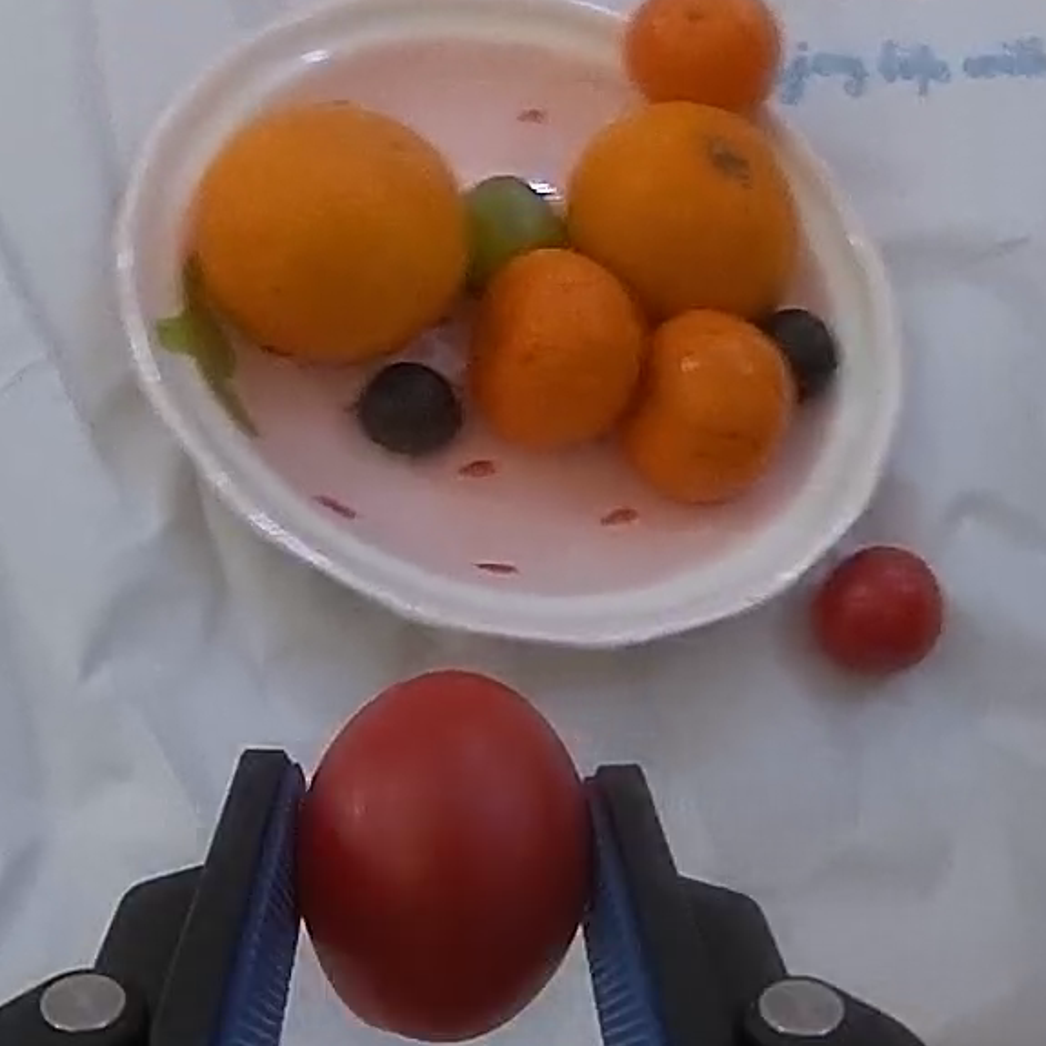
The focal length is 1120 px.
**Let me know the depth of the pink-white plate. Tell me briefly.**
The depth is 10.1 in.

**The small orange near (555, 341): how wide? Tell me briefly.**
Looks like 1.5 in.

